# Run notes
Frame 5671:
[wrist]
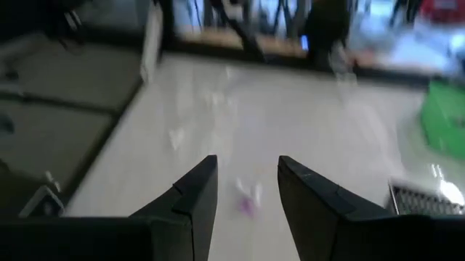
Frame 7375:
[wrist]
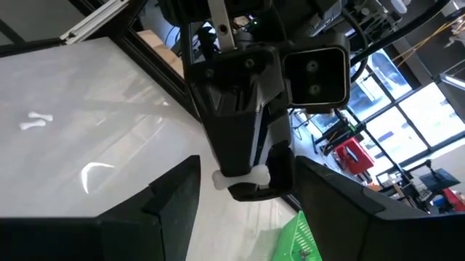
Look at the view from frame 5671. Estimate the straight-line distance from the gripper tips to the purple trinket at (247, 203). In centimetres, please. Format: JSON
{"result_cm": 19.6}
